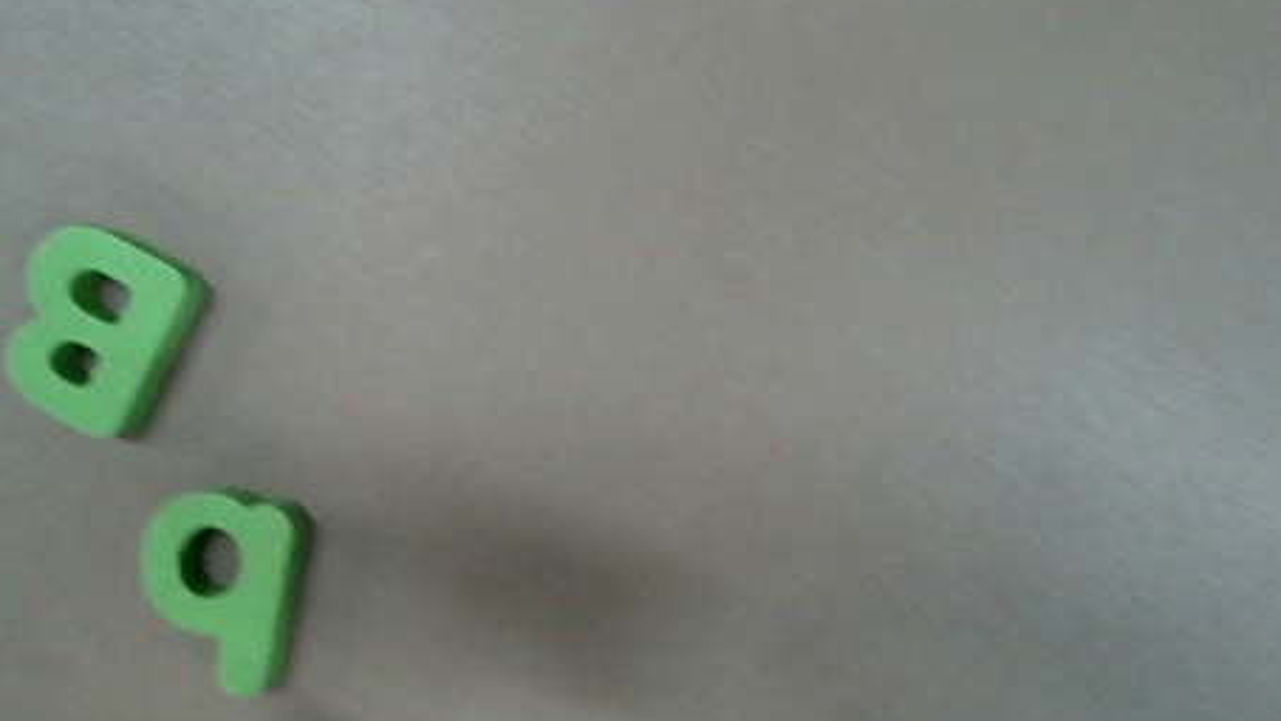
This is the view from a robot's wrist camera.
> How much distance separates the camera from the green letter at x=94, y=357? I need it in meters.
0.181
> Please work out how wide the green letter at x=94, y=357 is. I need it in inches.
1.0
